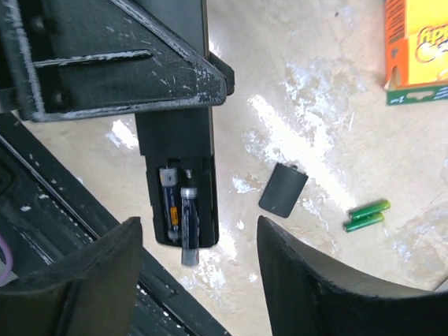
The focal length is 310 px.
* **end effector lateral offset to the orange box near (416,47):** right: 196 millimetres
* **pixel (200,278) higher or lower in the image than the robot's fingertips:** lower
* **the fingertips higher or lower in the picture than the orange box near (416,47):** lower
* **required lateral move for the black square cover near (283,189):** right
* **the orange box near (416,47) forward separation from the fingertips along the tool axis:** 192 millimetres
